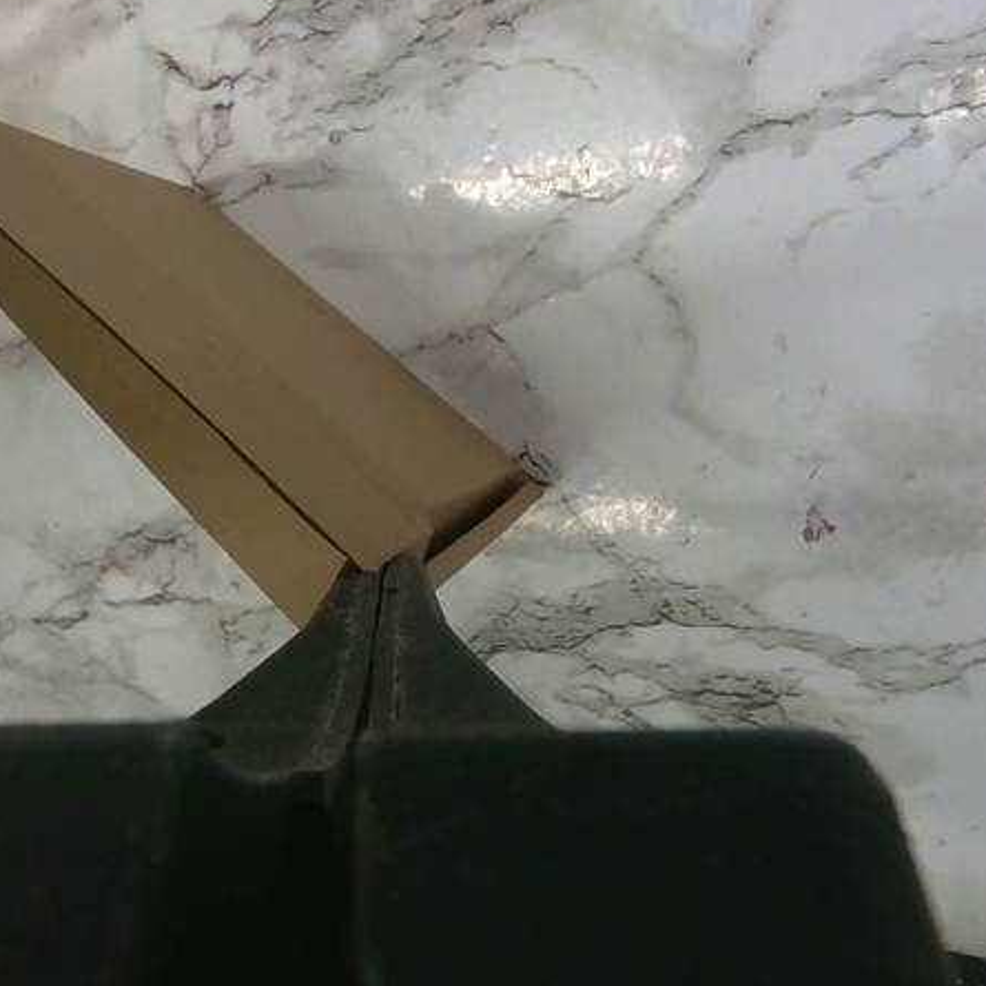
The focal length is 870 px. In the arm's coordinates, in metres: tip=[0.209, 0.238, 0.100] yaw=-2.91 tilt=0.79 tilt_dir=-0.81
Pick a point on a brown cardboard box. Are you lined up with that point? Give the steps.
Brown cardboard box: at (286, 428)
Spot straight below the gripper: (466, 530)
Gap right in the picture ~ -0.022 m
Gap up in the picture ~ 0.024 m
Picture right, in the arm's axes = (cos(yaw), sin(yaw)) = (cos(-2.91), sin(-2.91)) = (-0.973, -0.230)
Picture up, in the arm's axes = (-sin(yaw), cos(yaw)) = (0.230, -0.973)
Move = gap right * picture right + gap up * picture up = -0.022 * (-0.973, -0.230) + 0.024 * (0.230, -0.973) = (0.027, -0.018) m
Goal = tip + move = (0.209, 0.238) + (0.027, -0.018) = (0.236, 0.220) m
Distance to move = sqrt(0.027**2 + (-0.018)**2) = 0.032 m
Lined up (within 0.02 m)? 0.032 >= 0.02, so no
